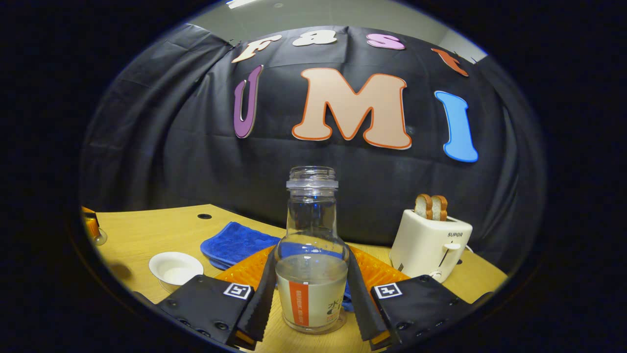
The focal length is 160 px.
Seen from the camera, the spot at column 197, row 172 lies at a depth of 0.602 m.
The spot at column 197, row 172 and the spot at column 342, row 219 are 0.691 m apart.
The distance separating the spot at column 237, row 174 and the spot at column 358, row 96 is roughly 0.540 m.
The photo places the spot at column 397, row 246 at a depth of 0.327 m.
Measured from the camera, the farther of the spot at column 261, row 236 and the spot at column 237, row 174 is the spot at column 237, row 174.
